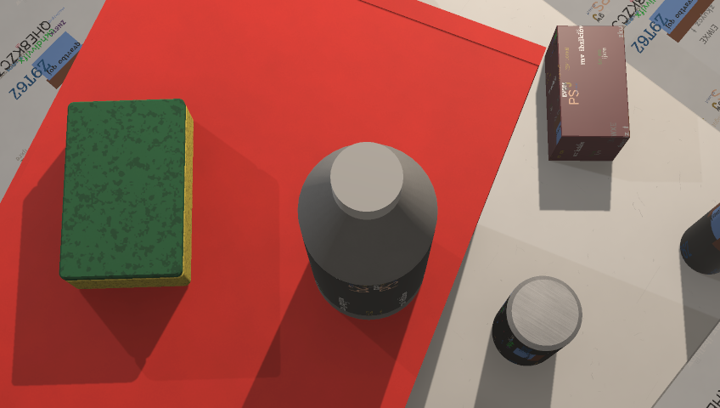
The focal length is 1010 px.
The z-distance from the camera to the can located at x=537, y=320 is 877 mm.
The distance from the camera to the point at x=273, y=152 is 599 mm.
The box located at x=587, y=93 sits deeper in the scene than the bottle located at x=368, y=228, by 547 mm.
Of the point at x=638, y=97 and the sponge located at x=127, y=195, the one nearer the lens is the sponge located at x=127, y=195.
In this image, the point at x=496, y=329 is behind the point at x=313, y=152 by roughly 360 mm.
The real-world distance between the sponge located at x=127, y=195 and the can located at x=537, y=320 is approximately 437 mm.
